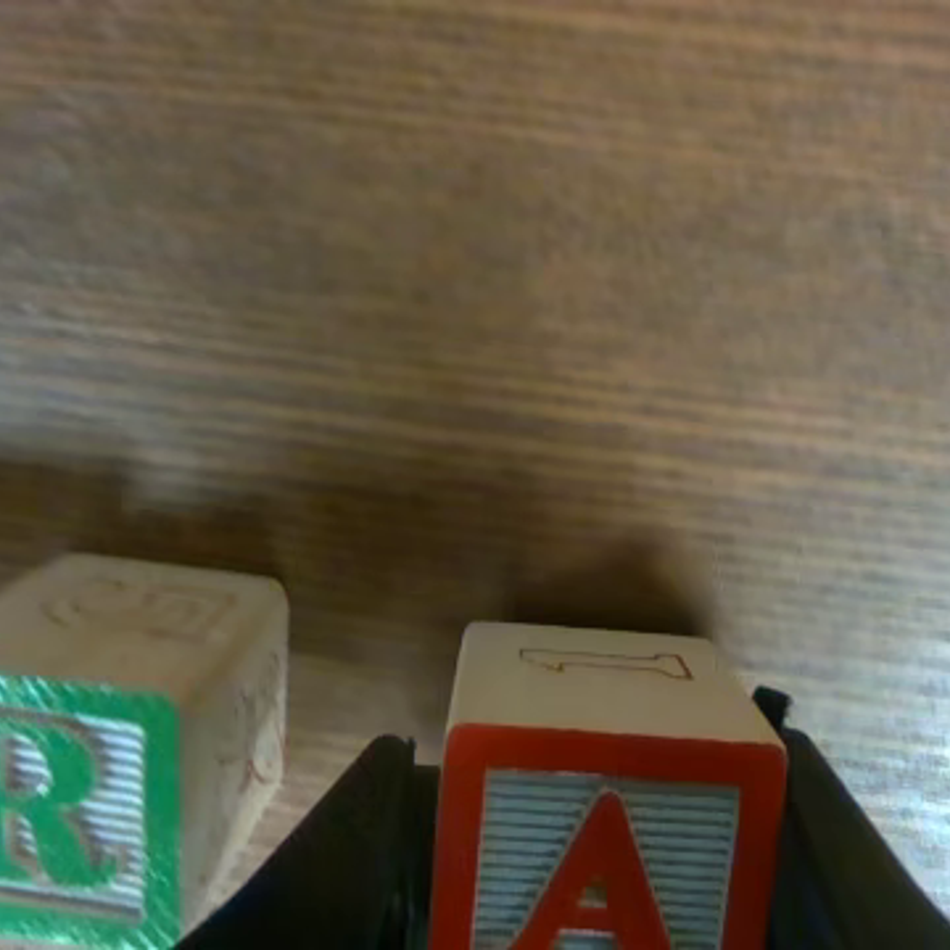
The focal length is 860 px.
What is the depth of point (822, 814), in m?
0.071
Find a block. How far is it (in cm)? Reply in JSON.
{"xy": [610, 800], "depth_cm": 7.6}
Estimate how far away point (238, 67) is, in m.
0.095
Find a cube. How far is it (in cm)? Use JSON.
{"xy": [83, 711], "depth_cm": 8.1}
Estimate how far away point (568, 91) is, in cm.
9.4
